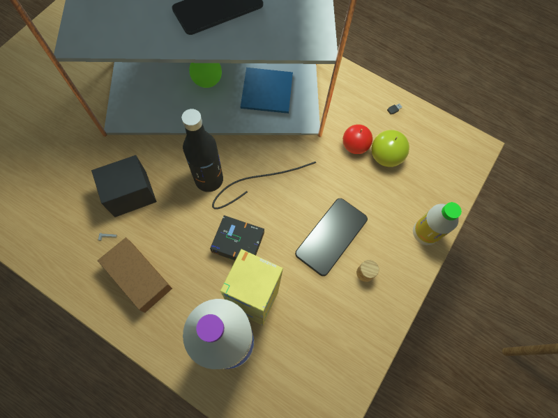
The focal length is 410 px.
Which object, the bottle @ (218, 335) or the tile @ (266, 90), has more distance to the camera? the tile
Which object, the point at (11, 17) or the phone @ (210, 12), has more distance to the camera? the point at (11, 17)
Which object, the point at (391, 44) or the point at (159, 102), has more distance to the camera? the point at (391, 44)
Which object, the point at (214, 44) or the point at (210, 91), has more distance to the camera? the point at (210, 91)
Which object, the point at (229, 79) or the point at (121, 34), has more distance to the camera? the point at (229, 79)
